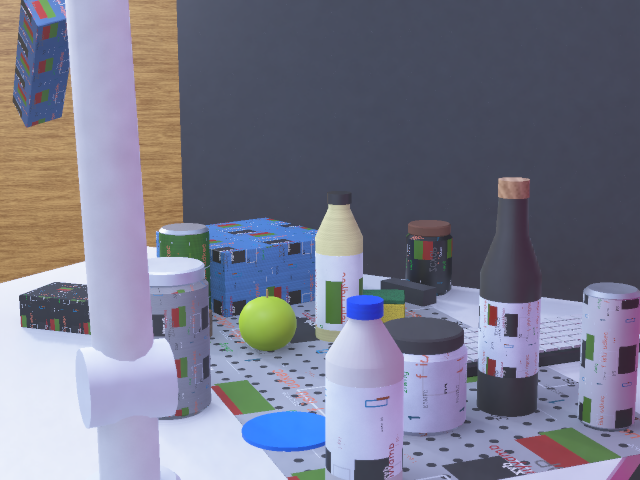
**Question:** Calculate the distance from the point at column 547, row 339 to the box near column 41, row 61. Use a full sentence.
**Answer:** Measured point to point, the point at column 547, row 339 and the box near column 41, row 61 are 651 millimetres apart.

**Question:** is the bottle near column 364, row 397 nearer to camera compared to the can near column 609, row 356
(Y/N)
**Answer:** Y.

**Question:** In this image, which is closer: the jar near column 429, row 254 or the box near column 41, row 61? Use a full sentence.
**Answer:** Between the jar near column 429, row 254 and the box near column 41, row 61, the one that comes first in depth is the box.

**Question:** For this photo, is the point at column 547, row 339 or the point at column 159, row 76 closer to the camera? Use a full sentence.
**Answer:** In the depth comparison of the point at column 547, row 339 and the point at column 159, row 76, the closer one is the point at column 547, row 339.

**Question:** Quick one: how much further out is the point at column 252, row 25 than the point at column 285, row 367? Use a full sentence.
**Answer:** How much farther the point at column 252, row 25 is than the point at column 285, row 367 from the camera: 642 millimetres.

